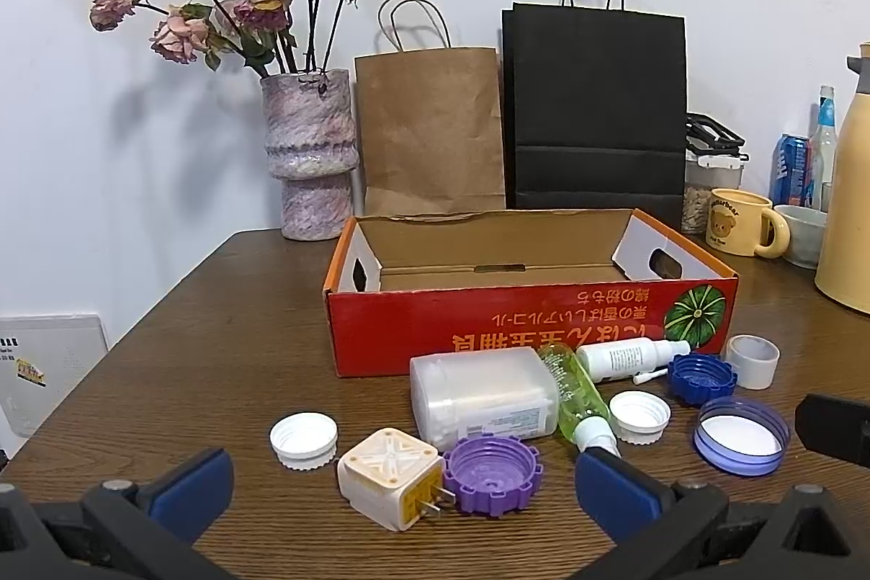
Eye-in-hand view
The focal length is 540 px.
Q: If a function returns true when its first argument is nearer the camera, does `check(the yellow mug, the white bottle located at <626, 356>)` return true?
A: no
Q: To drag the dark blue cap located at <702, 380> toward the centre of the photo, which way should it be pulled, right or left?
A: left
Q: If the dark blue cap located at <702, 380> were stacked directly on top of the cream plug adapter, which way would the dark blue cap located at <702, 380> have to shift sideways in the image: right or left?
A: left
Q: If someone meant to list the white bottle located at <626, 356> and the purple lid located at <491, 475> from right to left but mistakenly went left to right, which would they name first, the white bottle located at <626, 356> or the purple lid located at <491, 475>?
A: the purple lid
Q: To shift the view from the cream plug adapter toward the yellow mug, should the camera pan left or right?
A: right
